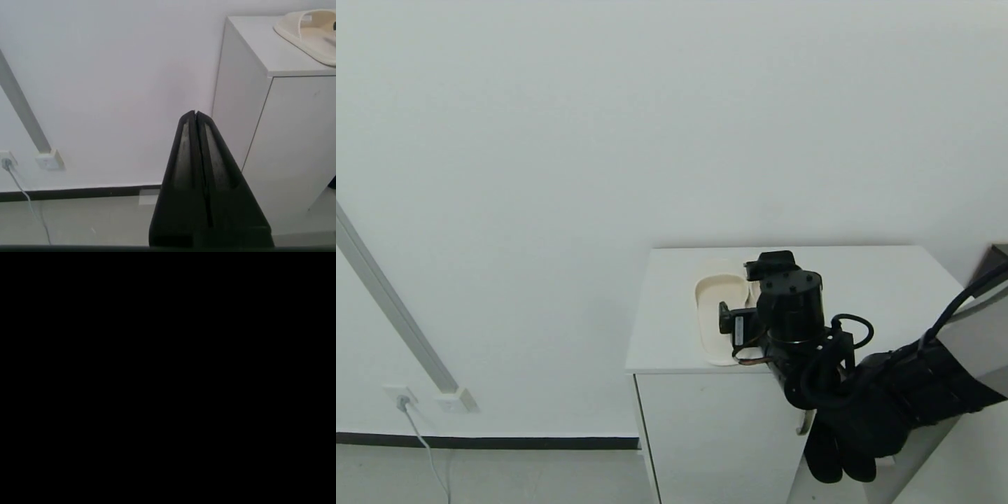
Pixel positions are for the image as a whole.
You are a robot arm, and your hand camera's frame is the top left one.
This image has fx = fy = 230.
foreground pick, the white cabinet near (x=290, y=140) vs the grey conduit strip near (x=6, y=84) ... The white cabinet.
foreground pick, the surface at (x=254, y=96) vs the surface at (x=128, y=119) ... The surface at (x=254, y=96).
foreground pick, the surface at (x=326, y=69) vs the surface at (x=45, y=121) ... The surface at (x=326, y=69).
